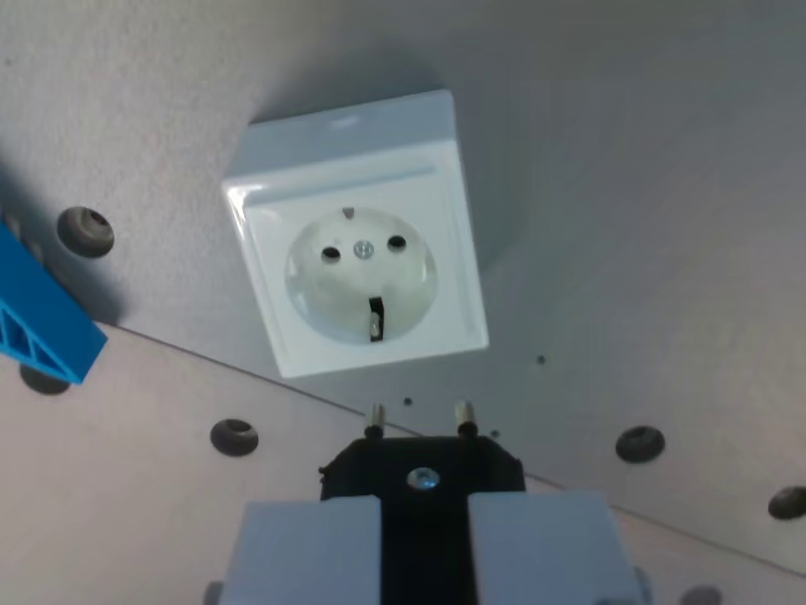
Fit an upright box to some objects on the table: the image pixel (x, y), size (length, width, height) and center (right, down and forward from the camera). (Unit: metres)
- white power socket: [353, 227]; [0.059, 0.057, 0.050]; [-0.010, -0.021, 0.222] m

